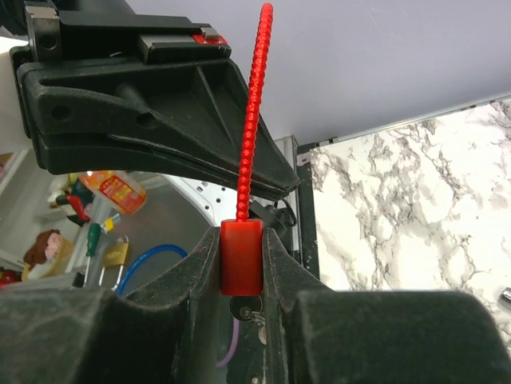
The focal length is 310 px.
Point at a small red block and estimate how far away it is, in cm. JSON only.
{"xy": [240, 236], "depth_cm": 12.7}
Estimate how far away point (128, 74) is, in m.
0.14
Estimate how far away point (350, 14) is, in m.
0.49
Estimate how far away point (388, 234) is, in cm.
49.1
